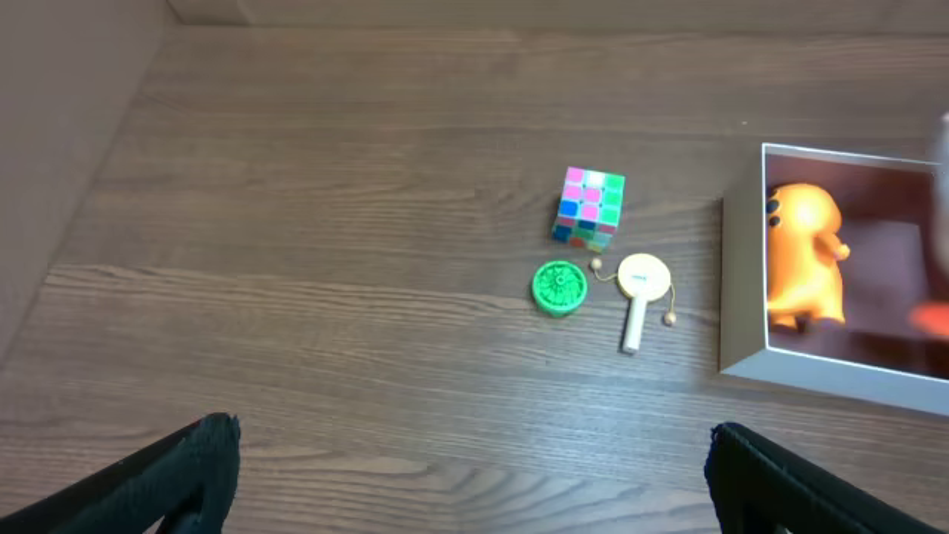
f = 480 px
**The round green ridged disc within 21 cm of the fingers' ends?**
No

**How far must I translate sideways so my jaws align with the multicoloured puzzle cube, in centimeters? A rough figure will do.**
Right by 11 cm

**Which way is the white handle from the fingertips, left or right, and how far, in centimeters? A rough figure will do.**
Right by 15 cm

